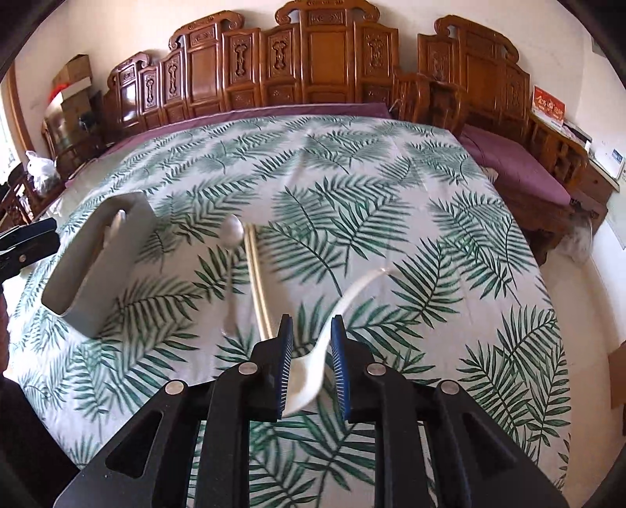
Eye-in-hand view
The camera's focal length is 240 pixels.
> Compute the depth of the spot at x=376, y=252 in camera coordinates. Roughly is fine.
The image puts the spot at x=376, y=252 at a depth of 245 millimeters.
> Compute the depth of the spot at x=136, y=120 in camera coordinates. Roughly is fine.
The image puts the spot at x=136, y=120 at a depth of 1147 millimeters.
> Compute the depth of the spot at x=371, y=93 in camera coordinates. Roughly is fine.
The image puts the spot at x=371, y=93 at a depth of 944 millimeters.
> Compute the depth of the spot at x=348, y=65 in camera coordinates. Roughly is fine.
The image puts the spot at x=348, y=65 at a depth of 869 millimeters.
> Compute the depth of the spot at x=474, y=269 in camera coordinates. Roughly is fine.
The image puts the spot at x=474, y=269 at a depth of 223 millimeters.
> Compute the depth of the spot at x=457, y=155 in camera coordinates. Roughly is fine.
The image puts the spot at x=457, y=155 at a depth of 403 millimeters.
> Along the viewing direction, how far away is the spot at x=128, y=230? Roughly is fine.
The camera is separated from the spot at x=128, y=230 by 237 millimeters.
